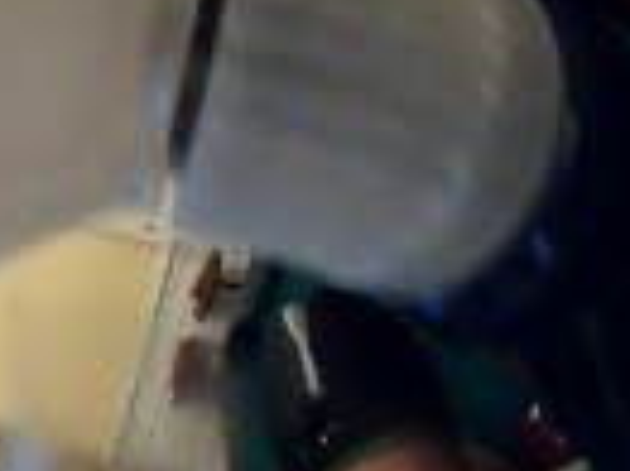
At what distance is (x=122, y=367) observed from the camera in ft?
6.874

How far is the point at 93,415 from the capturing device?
1.907 m

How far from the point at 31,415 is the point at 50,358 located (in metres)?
0.410

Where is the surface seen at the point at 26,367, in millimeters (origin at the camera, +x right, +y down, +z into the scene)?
(-1722, 912, 1799)

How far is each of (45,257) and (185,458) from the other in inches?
66.24

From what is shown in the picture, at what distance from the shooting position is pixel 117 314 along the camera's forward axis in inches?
86.83

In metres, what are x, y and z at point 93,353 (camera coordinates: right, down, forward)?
(-1.337, 0.799, 2.043)

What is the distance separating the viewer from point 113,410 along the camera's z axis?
1.971 meters

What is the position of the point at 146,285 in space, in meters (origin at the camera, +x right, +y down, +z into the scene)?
(-1.104, 0.359, 2.359)

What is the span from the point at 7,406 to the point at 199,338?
4.476 feet

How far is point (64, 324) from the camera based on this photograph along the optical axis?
6.622ft

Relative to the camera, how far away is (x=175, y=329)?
7.602ft

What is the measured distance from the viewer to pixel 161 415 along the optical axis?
208.4cm

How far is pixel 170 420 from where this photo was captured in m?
2.097

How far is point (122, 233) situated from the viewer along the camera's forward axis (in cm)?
242.4
